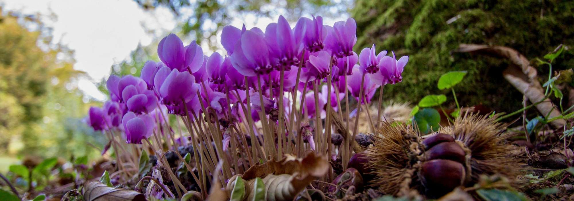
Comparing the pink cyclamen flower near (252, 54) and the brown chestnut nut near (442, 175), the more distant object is the pink cyclamen flower.
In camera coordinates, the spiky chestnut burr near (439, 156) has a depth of 19.6 cm.
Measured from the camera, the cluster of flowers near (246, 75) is 23.7 cm away.
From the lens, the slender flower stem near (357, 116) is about 27.9 cm away.
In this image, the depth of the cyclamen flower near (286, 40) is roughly 22.0 cm.
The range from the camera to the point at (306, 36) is 22.6 cm.
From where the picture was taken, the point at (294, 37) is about 22.4 cm away.
